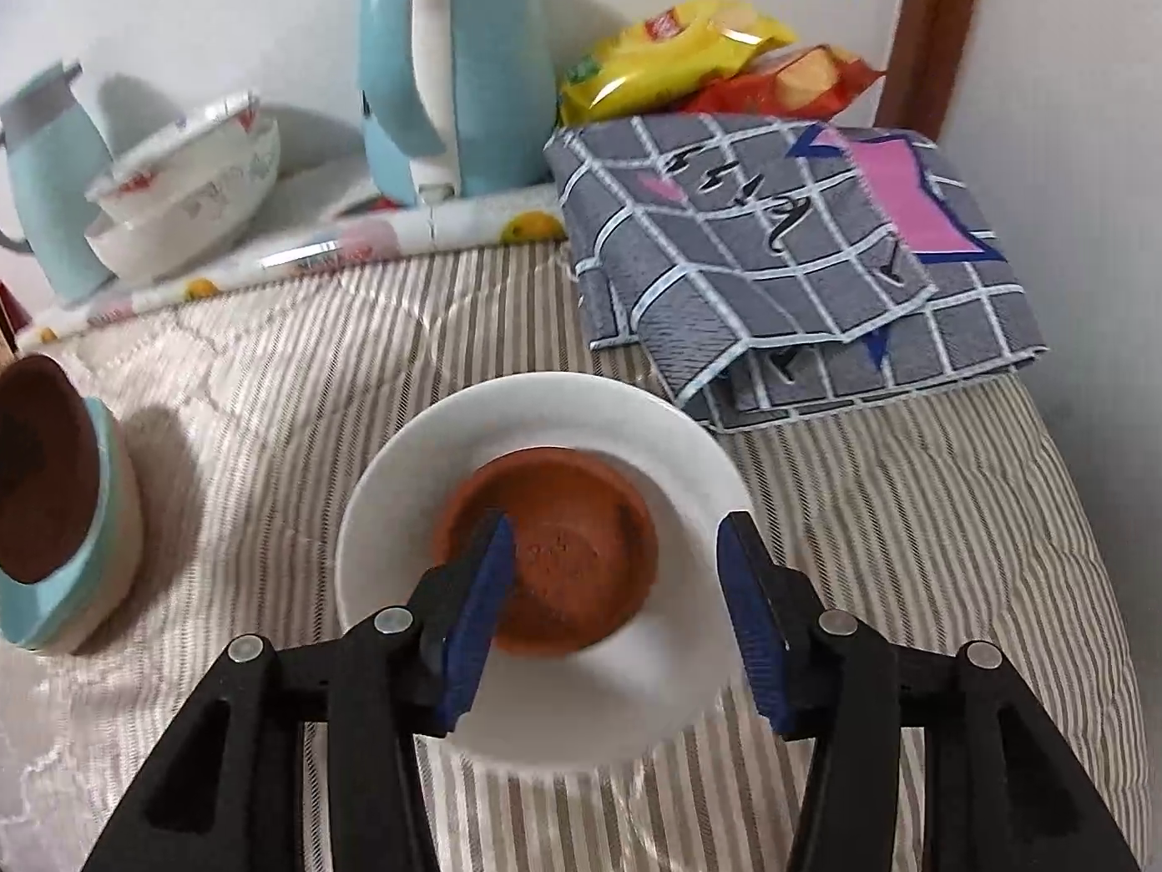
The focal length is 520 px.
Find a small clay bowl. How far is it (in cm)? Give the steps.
Location: (552, 559)
Edge pixels: (489, 463), (614, 632)
Span in the image = sqrt((614 - 489)^2 + (632 - 463)^2) = 210 px
Physical span ≈ 6.6 cm
Distance = focal length * physical span / span in the image = 520 * 6.6 / 210 = 16.3 cm
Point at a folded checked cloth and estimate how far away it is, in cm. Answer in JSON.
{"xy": [790, 275], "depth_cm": 24.1}
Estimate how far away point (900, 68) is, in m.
0.391
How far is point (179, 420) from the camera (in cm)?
22.3
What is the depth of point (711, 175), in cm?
25.7
